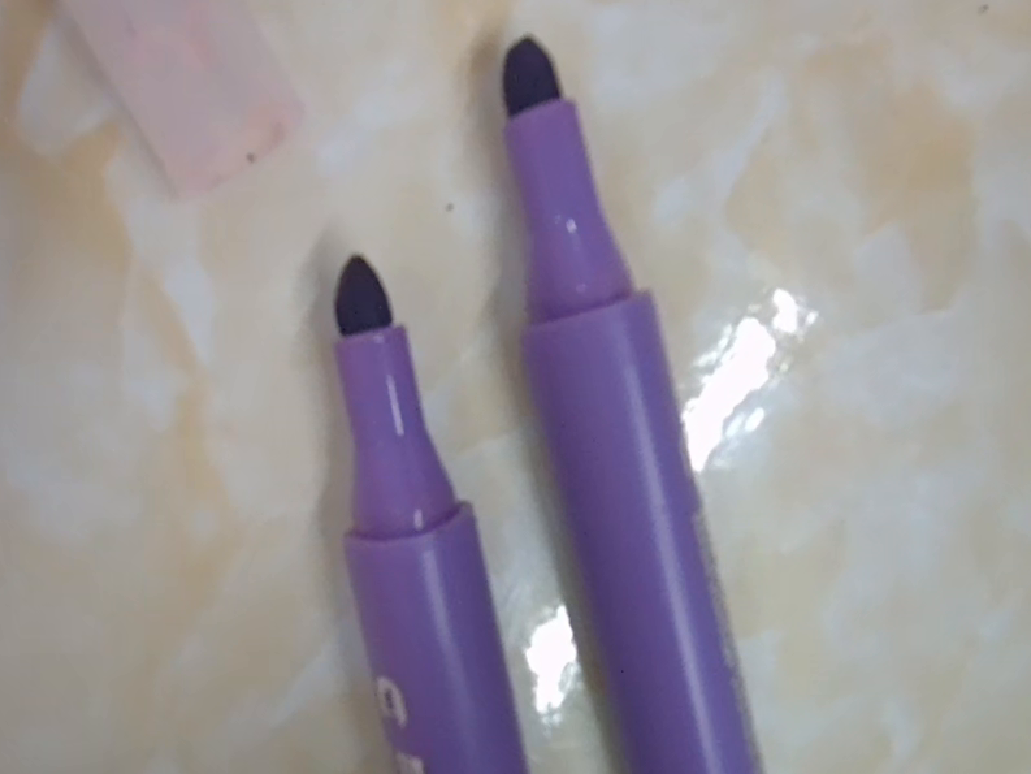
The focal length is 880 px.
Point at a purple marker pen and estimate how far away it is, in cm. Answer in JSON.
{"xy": [596, 357], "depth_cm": 8.9}
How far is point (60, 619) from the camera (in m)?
0.101
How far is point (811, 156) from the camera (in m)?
0.101
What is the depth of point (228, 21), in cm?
9.4
